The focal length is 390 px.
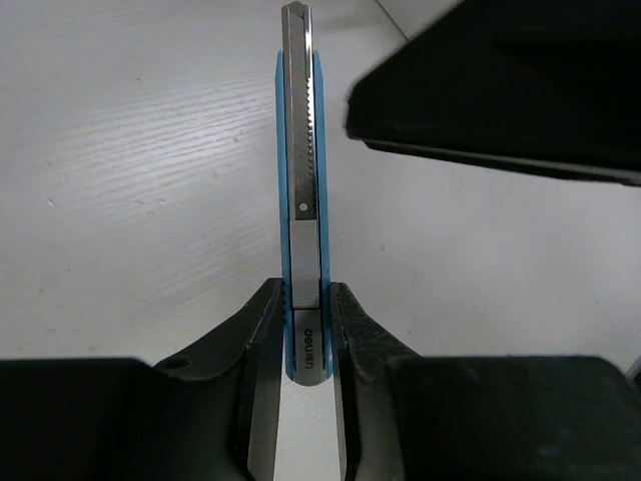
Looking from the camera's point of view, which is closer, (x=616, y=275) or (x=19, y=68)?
(x=19, y=68)

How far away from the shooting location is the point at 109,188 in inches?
7.89

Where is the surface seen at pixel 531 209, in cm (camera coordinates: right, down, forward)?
(19.0, -3.3, 35.5)

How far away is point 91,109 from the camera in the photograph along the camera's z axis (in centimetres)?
19.9

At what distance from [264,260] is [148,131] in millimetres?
95

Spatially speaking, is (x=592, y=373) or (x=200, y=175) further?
(x=200, y=175)

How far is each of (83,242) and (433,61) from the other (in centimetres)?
18.4

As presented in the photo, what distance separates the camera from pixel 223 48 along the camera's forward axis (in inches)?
9.23

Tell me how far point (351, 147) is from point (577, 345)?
0.29 m

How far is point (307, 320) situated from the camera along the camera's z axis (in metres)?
0.10

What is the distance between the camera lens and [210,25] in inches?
9.11

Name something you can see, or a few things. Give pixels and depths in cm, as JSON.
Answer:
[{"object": "blue utility cutter", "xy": [300, 149], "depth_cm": 14.4}]

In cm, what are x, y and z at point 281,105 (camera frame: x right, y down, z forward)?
(-1.6, -5.3, 14.8)

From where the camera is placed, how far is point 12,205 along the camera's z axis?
0.18 meters

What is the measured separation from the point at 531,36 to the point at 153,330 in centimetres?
20.2

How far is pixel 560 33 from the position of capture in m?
0.08

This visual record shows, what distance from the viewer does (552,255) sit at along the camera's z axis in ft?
1.20

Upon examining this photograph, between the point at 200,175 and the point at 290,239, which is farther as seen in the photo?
the point at 200,175
